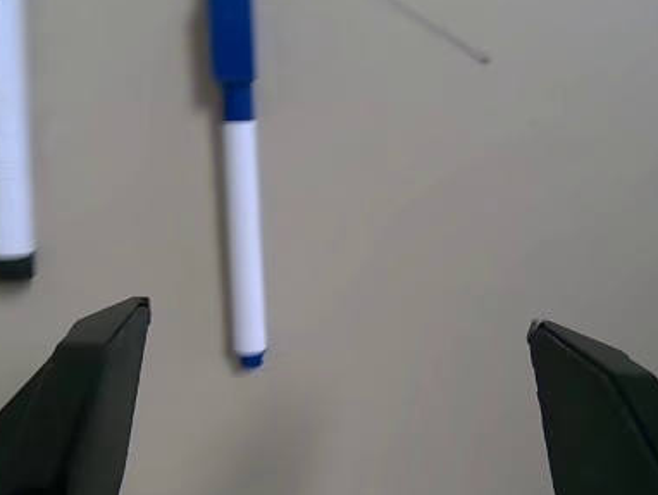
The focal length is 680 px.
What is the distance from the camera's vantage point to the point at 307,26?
19.4cm

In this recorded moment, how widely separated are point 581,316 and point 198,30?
0.496ft

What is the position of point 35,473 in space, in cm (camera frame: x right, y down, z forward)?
(-3.5, 2.7, 7.6)

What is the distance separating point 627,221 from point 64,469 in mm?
198

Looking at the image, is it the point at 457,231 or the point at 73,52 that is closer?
the point at 73,52

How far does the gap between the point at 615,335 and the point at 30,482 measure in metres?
0.206

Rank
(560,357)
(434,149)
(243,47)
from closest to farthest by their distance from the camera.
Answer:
(560,357) → (243,47) → (434,149)

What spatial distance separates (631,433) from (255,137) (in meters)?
0.132

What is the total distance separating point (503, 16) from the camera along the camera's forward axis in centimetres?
20.4

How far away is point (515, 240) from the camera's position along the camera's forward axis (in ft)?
0.720

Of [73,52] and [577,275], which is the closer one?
[73,52]

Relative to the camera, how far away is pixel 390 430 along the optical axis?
0.742 ft

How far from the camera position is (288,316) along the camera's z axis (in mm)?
211

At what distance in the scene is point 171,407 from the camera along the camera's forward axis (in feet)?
0.691

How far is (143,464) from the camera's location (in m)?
0.213

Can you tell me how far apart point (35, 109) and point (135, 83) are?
0.094ft

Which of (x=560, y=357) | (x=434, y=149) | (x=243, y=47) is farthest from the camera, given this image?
(x=434, y=149)

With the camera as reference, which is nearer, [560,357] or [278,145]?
[560,357]

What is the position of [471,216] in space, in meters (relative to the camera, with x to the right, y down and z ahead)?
(0.044, -0.009, 0.215)

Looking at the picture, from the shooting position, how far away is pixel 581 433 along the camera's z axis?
0.104 metres

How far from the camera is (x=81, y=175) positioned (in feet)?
0.626

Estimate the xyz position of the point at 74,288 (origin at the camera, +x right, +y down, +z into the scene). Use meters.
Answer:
(-0.076, 0.012, 0.197)

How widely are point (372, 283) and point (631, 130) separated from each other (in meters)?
0.093
